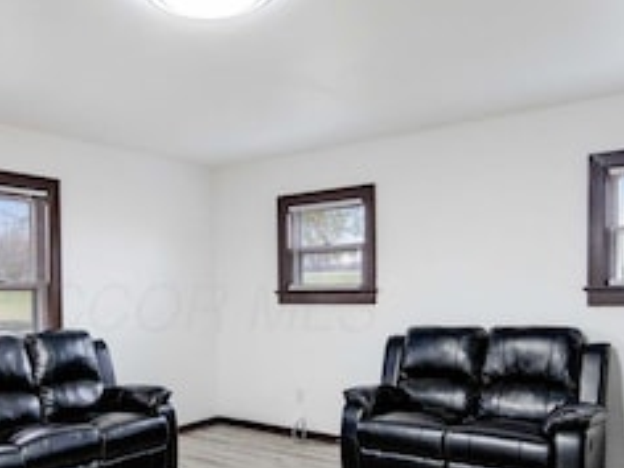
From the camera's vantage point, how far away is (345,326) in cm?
556

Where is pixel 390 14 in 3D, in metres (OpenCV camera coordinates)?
(0.31, -0.99, 3.10)

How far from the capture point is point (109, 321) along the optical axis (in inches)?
202

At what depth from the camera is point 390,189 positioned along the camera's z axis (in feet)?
17.9

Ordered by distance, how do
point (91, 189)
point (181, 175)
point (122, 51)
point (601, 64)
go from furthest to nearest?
point (181, 175) → point (91, 189) → point (601, 64) → point (122, 51)

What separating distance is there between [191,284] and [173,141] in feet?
4.95

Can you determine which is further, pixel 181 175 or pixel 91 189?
pixel 181 175

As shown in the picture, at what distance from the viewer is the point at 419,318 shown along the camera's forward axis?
5.22 meters

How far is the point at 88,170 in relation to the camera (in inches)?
201

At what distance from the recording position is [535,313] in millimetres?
4783

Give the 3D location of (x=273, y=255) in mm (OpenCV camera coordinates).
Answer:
(-434, 240, 6001)

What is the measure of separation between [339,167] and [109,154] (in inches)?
80.6

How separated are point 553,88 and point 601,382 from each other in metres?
1.90

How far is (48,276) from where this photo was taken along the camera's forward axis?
4.69 meters

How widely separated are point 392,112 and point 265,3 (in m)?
2.06

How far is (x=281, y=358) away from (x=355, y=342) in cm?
80

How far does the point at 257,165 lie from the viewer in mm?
6190

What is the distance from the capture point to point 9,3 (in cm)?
264

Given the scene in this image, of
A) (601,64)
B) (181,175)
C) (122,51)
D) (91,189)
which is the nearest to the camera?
(122,51)

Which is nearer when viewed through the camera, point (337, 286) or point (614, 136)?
point (614, 136)

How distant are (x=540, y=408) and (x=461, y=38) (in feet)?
7.75

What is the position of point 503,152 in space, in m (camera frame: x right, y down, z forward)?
(1.34, -0.56, 5.00)
